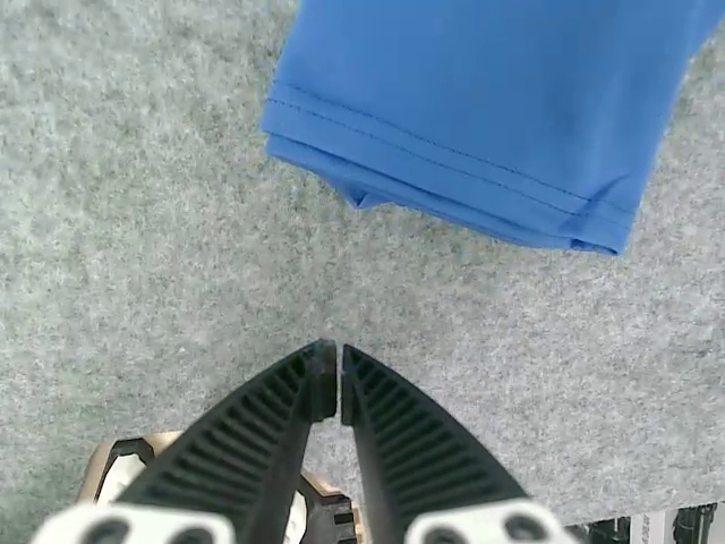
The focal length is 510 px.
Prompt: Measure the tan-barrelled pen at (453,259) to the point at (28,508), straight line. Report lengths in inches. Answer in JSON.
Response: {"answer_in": null}

Prompt: What's the camera depth reading for the point at (656,302) (inches)? Answer in JSON.
Response: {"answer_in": 10.1}

Prompt: Not the pixel distance, the real one: how far is the point at (685,176) from the blue shirt at (487,102) (inches)? Answer in JSON.
Response: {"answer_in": 4.9}

